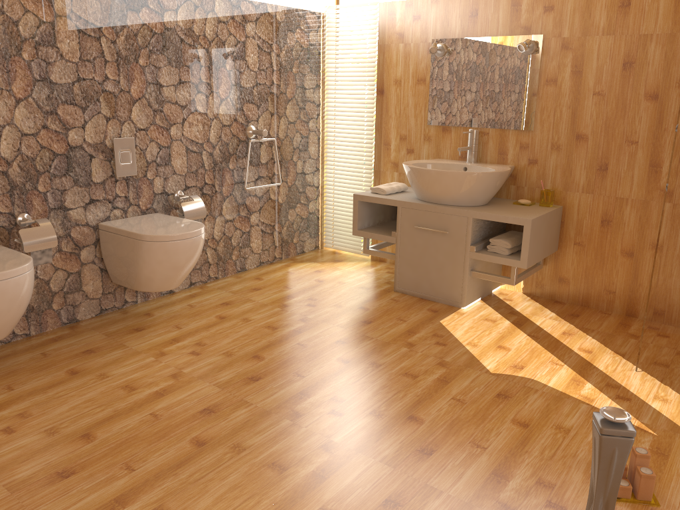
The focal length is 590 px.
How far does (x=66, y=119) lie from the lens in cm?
281

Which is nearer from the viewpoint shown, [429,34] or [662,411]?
[662,411]

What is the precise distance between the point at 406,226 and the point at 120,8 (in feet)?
6.26

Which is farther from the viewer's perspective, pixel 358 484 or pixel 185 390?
pixel 185 390

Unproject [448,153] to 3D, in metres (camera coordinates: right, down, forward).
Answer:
(0.69, -0.65, 3.77)

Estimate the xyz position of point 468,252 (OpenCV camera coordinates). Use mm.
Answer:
(714, -17, 3271)

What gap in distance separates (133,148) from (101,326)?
94cm

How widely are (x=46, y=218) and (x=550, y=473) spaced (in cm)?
238

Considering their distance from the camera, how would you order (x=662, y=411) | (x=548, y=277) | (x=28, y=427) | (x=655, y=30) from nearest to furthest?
(x=28, y=427), (x=662, y=411), (x=655, y=30), (x=548, y=277)

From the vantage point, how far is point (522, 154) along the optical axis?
3.48 m

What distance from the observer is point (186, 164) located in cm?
342

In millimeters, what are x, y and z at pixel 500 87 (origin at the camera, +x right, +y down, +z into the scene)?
(946, -989, 3472)

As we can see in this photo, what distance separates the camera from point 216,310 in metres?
3.28

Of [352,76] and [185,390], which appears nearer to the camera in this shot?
[185,390]

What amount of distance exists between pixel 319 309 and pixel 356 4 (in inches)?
83.5

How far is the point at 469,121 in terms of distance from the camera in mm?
3633

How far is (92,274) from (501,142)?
2434mm

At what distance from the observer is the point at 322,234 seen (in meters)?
4.54

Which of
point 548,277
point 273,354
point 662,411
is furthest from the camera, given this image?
point 548,277

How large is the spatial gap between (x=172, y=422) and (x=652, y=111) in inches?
108

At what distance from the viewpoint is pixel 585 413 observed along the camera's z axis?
228 cm

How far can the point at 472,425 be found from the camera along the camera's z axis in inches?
86.1

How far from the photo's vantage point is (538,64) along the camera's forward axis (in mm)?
3312
